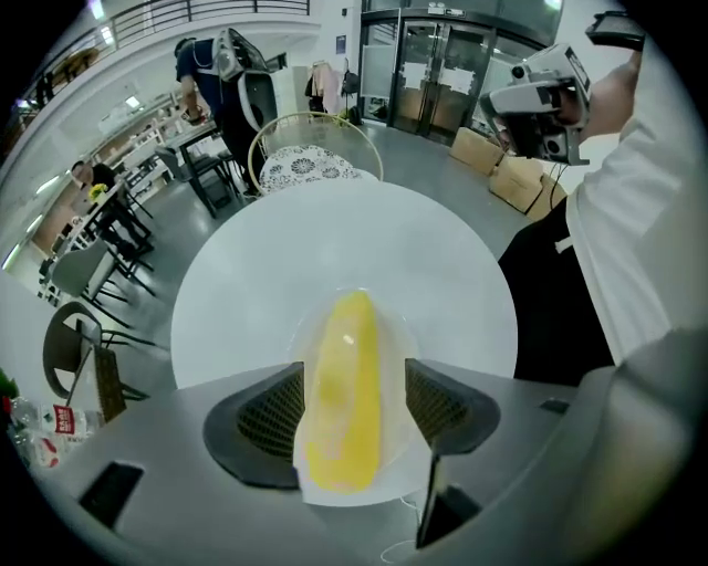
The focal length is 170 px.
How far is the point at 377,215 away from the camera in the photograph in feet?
0.915

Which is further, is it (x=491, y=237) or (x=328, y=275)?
(x=491, y=237)

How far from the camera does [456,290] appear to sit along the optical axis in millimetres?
205

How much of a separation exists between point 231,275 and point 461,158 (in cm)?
335.7

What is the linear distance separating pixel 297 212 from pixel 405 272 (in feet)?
0.696

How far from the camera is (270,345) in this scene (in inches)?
6.68

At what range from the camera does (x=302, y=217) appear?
27.1 centimetres

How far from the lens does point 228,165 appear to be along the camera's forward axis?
1176 mm

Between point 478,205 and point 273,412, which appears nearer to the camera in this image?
point 273,412

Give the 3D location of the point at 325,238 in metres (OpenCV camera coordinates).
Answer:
(-0.048, -0.066, 0.250)

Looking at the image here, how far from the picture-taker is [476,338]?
0.171 meters

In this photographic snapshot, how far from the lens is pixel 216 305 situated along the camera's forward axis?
0.184 m

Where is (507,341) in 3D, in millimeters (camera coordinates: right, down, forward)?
(193, 78, 165)

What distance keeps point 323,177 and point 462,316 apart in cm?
71.7

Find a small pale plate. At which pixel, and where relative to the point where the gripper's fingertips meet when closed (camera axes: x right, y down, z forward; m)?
(399, 326), offset (0.039, -0.002, 0.070)

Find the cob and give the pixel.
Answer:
(345, 387)

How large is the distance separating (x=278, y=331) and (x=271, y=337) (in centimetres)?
1.1

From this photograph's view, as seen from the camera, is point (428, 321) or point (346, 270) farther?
point (346, 270)

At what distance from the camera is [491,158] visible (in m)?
1.795
